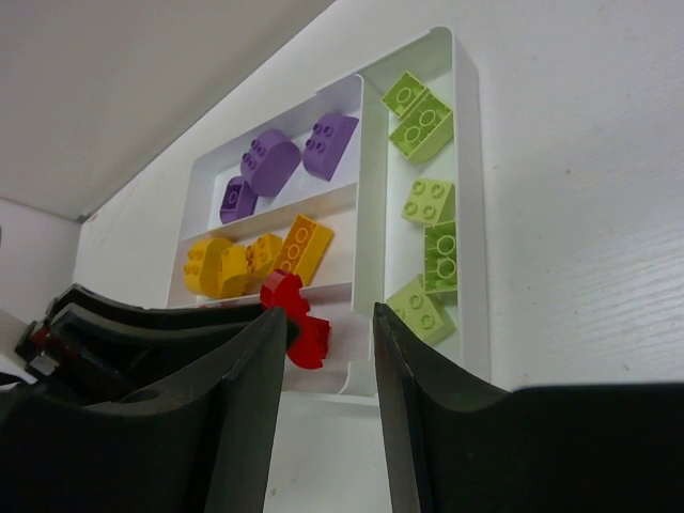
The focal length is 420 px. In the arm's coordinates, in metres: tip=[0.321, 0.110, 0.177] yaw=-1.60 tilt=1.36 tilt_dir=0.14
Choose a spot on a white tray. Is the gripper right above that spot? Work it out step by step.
White tray: at (374, 255)
Going straight down, the gripper lands at: (498, 370)
Gap right in the picture ≈ -0.072 m
Gap up in the picture ≈ 0.091 m
Picture right, in the arm's axes = (cos(yaw), sin(yaw)) = (cos(-1.60), sin(-1.60)) = (-0.029, -1.000)
Picture up, in the arm's axes = (-sin(yaw), cos(yaw)) = (1.000, -0.029)
Move = gap right * picture right + gap up * picture up = -0.072 * (-0.029, -1.000) + 0.091 * (1.000, -0.029) = (0.093, 0.069) m
Goal = tip + move = (0.321, 0.110) + (0.093, 0.069) = (0.414, 0.179) m
Length of the move = sqrt(0.093^2 + 0.069^2) = 0.116 m
Lined up (within 0.02 m)? 0.116 >= 0.02, so no
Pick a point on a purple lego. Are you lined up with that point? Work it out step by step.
Purple lego: at (326, 144)
Going straight down, the gripper lands at: (498, 370)
Gap right in the picture ≈ -0.109 m
Gap up in the picture ≈ 0.208 m
Picture right, in the arm's axes = (cos(yaw), sin(yaw)) = (cos(-1.60), sin(-1.60)) = (-0.029, -1.000)
Picture up, in the arm's axes = (-sin(yaw), cos(yaw)) = (1.000, -0.029)
Move = gap right * picture right + gap up * picture up = -0.109 * (-0.029, -1.000) + 0.208 * (1.000, -0.029) = (0.211, 0.103) m
Goal = tip + move = (0.321, 0.110) + (0.211, 0.103) = (0.532, 0.213) m
Length of the move = sqrt(0.211^2 + 0.103^2) = 0.235 m
Lined up (within 0.02 m)? 0.235 >= 0.02, so no
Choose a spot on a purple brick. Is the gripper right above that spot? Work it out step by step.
Purple brick: at (238, 203)
Going straight down, the gripper lands at: (498, 370)
Gap right in the picture ≈ -0.229 m
Gap up in the picture ≈ 0.193 m
Picture right, in the arm's axes = (cos(yaw), sin(yaw)) = (cos(-1.60), sin(-1.60)) = (-0.029, -1.000)
Picture up, in the arm's axes = (-sin(yaw), cos(yaw)) = (1.000, -0.029)
Move = gap right * picture right + gap up * picture up = -0.229 * (-0.029, -1.000) + 0.193 * (1.000, -0.029) = (0.200, 0.223) m
Goal = tip + move = (0.321, 0.110) + (0.200, 0.223) = (0.521, 0.333) m
Length of the move = sqrt(0.200^2 + 0.223^2) = 0.300 m
Lined up (within 0.02 m)? 0.300 >= 0.02, so no
